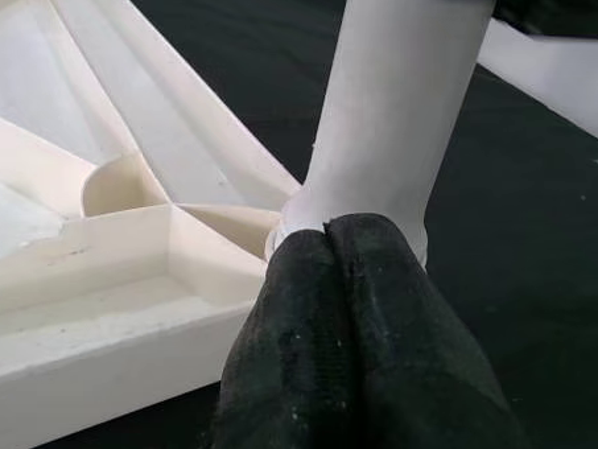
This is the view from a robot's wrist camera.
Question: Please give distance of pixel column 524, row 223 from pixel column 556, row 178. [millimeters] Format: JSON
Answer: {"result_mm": 76}

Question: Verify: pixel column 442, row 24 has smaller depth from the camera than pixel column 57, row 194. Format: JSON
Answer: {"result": true}

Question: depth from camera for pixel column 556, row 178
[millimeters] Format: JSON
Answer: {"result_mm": 342}

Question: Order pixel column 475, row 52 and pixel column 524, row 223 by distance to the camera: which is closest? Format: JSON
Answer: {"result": "pixel column 475, row 52"}

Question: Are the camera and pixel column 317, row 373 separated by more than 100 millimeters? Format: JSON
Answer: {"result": false}

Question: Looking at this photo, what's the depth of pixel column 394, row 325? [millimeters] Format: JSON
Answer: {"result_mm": 65}

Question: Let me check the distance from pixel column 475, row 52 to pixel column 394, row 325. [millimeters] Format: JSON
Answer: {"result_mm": 91}

